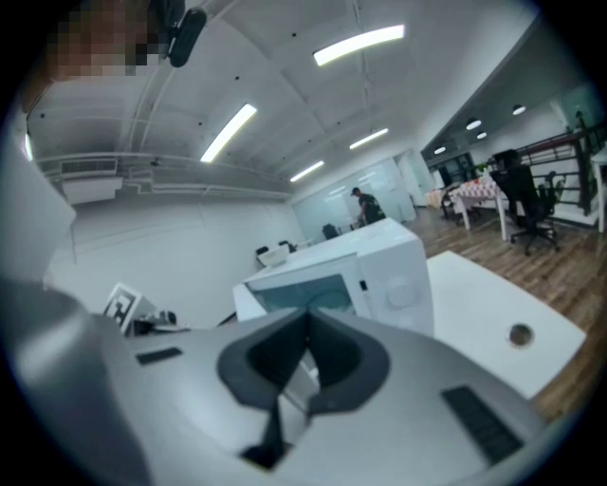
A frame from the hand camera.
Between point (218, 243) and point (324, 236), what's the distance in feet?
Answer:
About 12.4 feet.
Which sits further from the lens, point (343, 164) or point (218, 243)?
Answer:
Point (343, 164).
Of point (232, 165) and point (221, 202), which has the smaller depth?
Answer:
Point (232, 165).
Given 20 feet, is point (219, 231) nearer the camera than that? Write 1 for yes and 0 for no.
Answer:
1
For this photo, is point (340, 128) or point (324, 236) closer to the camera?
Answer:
Point (340, 128).
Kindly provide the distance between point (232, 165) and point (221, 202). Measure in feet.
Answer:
About 3.7 feet.
